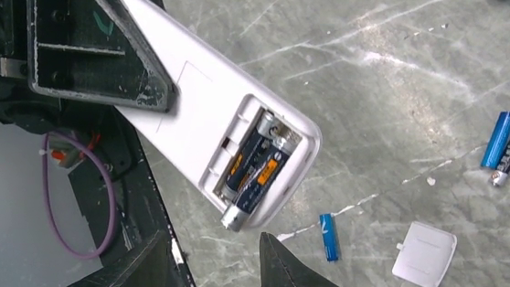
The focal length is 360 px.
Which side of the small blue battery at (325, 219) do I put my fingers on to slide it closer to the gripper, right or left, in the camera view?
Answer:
Right
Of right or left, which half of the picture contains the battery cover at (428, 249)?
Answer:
Right
